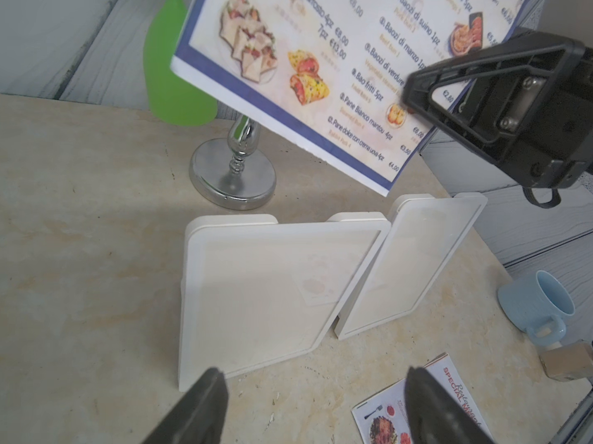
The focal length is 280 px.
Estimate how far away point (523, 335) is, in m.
0.555
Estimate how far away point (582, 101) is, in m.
0.140
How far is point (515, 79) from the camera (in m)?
0.148
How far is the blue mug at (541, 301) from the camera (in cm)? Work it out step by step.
Real size ≈ 12.3 cm
Edge pixels: (517, 326), (560, 283)
Size in pixels = √((560 - 517)² + (326 - 283)²) = 61 px
Distance = focal length · real size / size in pixels = 280 · 12.3 / 61 = 56.5 cm
